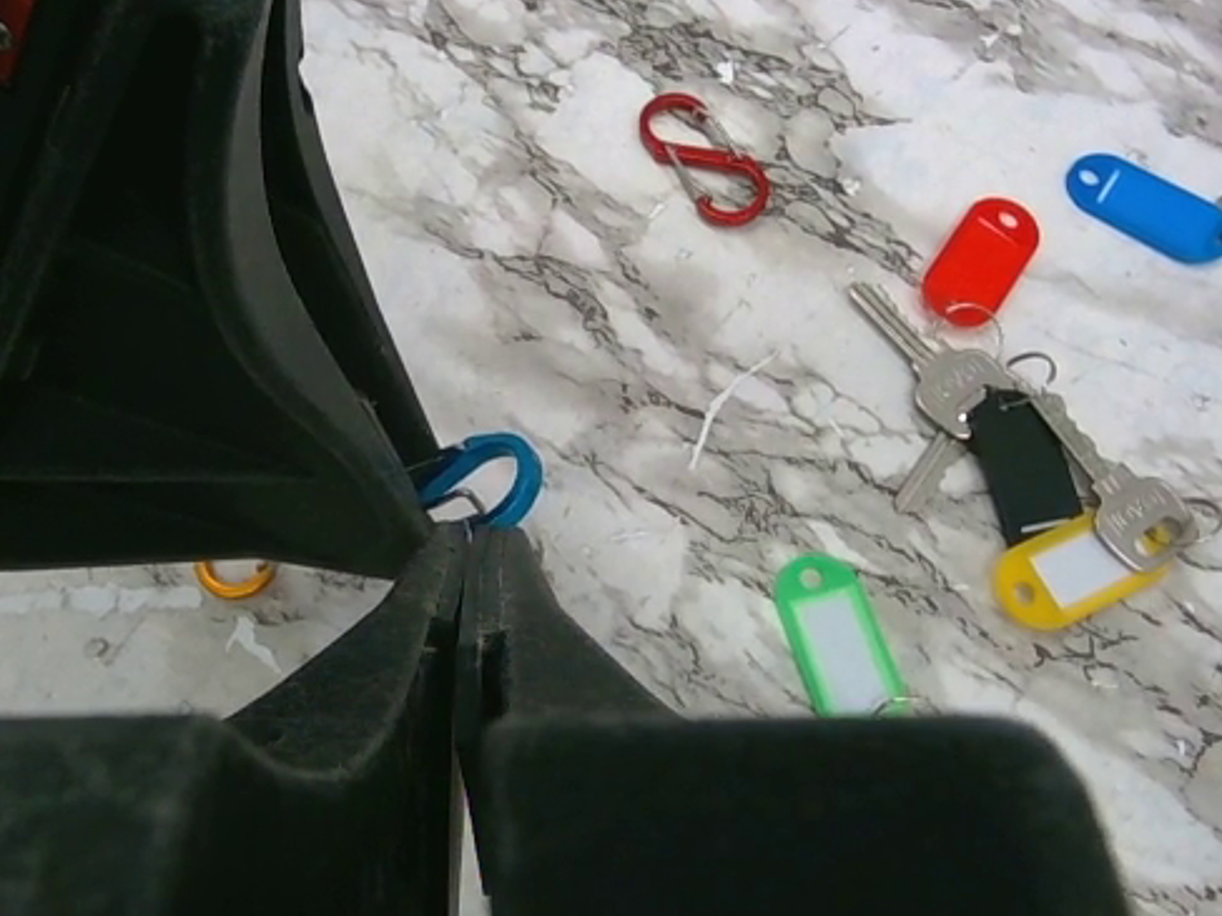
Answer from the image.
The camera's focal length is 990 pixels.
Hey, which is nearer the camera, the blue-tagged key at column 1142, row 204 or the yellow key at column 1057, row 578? yellow key
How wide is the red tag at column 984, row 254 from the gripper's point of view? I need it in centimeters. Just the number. 2.2
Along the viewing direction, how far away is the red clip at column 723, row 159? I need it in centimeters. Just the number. 29.4
